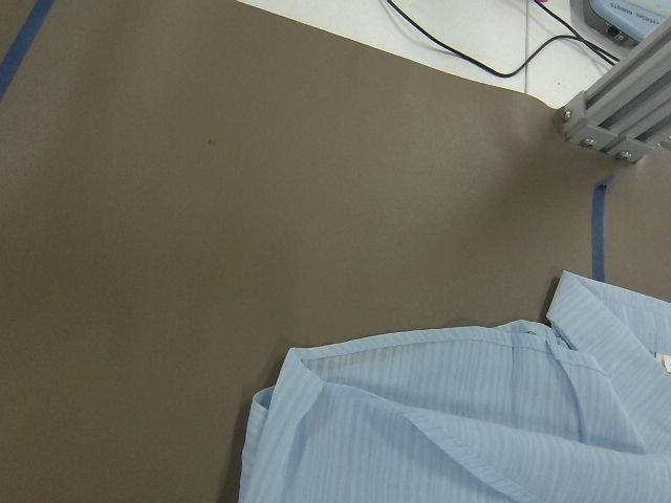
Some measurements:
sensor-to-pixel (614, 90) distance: 32.6 cm
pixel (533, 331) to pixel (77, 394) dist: 26.0 cm
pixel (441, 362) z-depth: 28.7 cm
